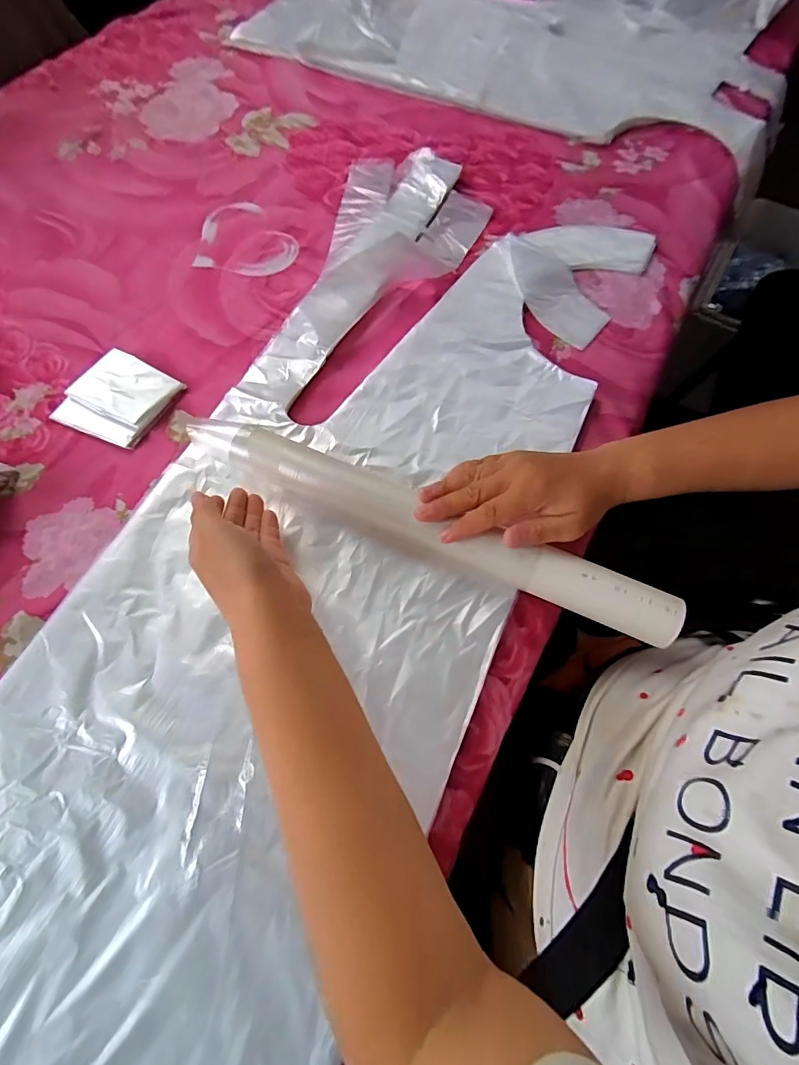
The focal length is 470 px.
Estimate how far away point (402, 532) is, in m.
0.350
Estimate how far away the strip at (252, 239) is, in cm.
53.7
